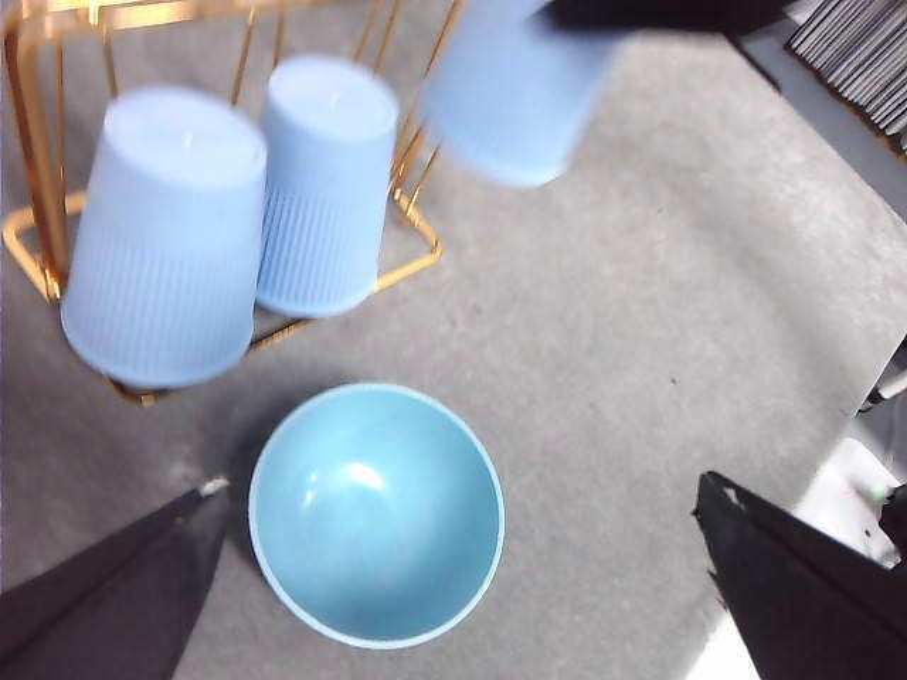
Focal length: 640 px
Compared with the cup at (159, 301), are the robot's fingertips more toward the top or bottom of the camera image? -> Bottom.
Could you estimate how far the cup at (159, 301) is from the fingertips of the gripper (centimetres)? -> About 19.0 centimetres.
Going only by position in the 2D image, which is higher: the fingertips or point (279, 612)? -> The fingertips.
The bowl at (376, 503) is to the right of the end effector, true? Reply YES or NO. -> NO.
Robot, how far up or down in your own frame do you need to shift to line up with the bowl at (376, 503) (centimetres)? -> 12.9 centimetres down.
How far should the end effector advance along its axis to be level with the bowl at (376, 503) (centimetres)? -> About 18.4 centimetres.
